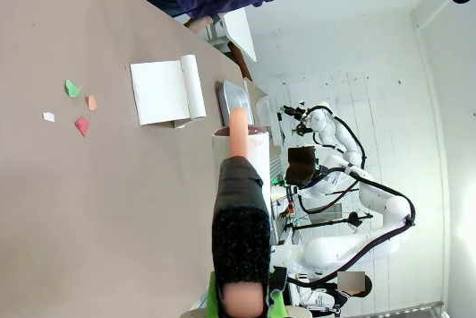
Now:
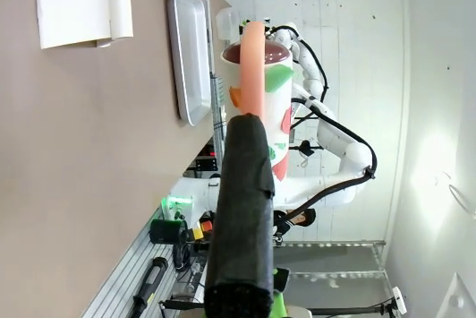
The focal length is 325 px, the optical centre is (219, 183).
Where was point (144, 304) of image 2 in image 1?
out of view
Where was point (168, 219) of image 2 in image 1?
hidden
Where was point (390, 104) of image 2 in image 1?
[428, 164]
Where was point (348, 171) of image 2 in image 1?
[391, 223]
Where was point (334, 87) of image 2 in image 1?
[373, 157]
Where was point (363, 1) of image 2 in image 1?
[387, 69]
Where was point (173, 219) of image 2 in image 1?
hidden
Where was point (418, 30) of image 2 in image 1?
[441, 85]
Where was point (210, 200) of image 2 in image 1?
hidden
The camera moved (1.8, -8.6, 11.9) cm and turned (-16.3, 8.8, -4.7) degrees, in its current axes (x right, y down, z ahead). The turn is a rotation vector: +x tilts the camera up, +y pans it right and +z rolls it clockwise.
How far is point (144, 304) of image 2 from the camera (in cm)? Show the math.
Same point in image 1: out of view, so can't triangulate
Depth by eye ~ 86.7 cm
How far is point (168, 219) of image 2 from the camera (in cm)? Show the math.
Same point in image 1: hidden, so can't triangulate
Depth by eye ~ 106.3 cm
